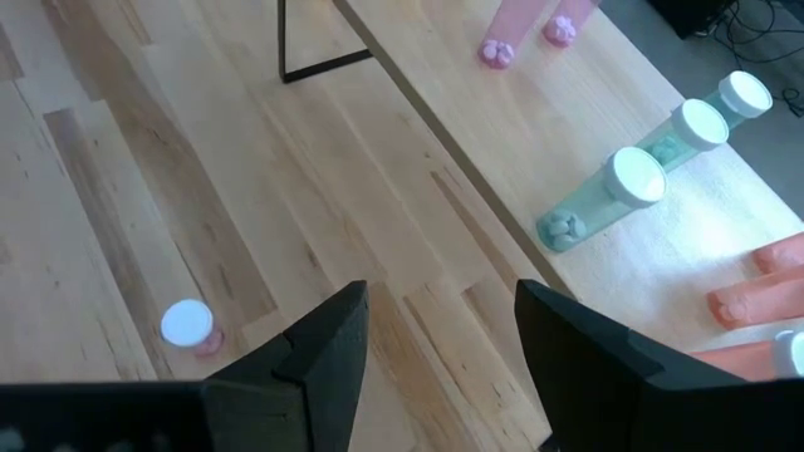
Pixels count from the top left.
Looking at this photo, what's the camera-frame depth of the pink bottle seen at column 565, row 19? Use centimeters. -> It's about 29.9 cm away.
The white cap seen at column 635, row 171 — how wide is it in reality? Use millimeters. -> I'd estimate 25 mm.
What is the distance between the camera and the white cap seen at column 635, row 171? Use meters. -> I'd estimate 0.163 m.
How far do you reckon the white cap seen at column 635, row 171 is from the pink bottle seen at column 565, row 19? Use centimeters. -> My estimate is 19.1 cm.
